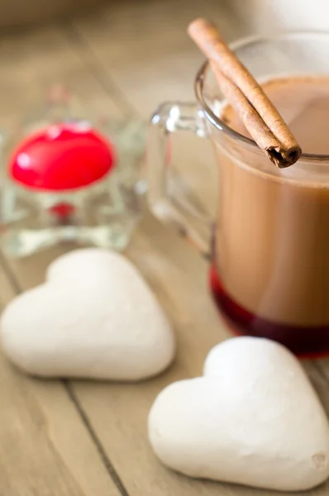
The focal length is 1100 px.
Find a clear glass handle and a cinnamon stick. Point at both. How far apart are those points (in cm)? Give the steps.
Clear glass handle: at (165, 177), depth: about 47.9 cm
Cinnamon stick: at (246, 97), depth: about 42.0 cm
Gap in the image plane: about 4.1 cm
Depth gap = 47.9 - 42.0 = 5.9 cm
Total distance = sqrt(gap in the image plane^2 + depth gap^2) = sqrt(4.1^2 + 5.9^2) = 7.2 cm
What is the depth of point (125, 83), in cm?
61.1
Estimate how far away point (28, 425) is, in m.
0.442
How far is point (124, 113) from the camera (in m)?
0.588
